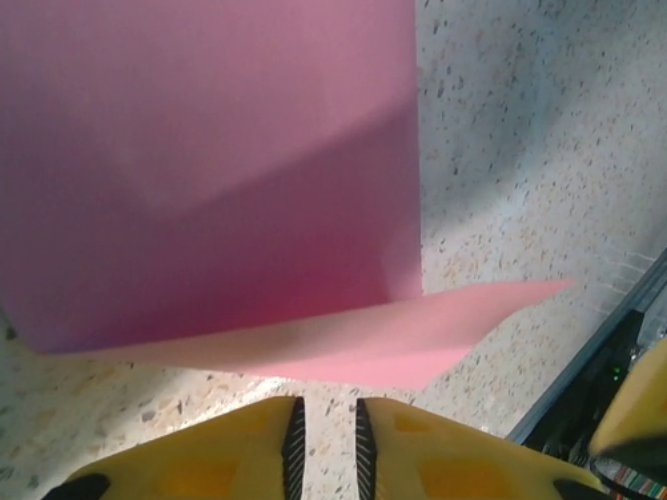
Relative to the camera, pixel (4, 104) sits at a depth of 6.4 cm.
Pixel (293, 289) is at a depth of 11.7 cm.
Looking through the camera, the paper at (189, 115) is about 8.4 cm away.
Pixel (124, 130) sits 7.7 cm from the camera.
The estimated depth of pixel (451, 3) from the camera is 12.6 cm.
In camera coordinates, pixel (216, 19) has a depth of 8.2 cm.
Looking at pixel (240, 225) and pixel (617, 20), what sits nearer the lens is pixel (240, 225).
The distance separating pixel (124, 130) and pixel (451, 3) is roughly 8.9 cm.
